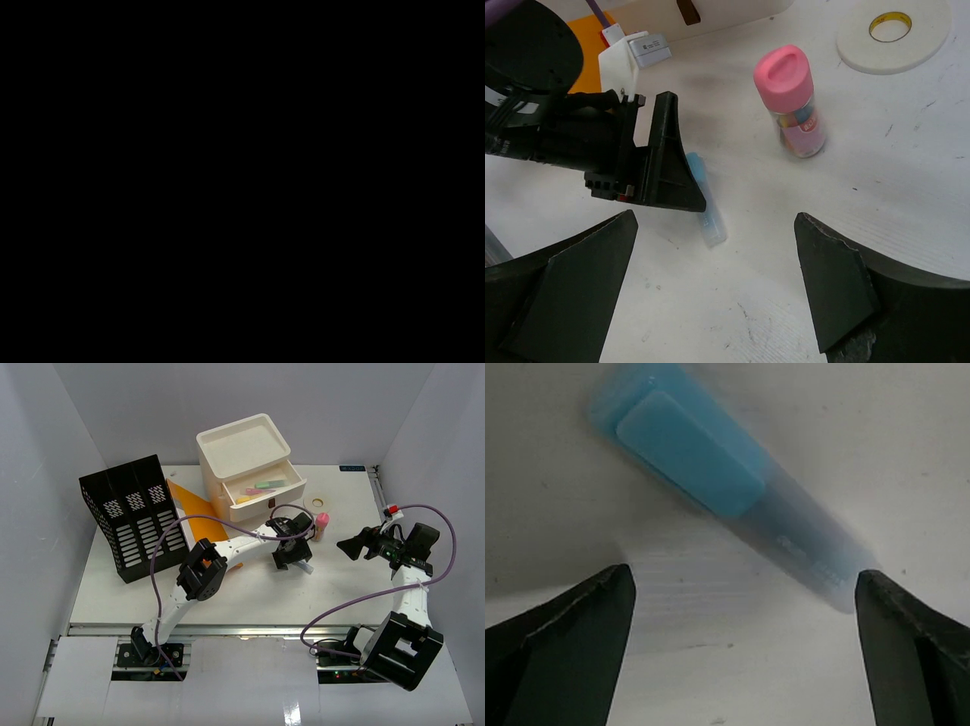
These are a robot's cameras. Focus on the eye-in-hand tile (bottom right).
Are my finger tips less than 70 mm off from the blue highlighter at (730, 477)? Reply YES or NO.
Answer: YES
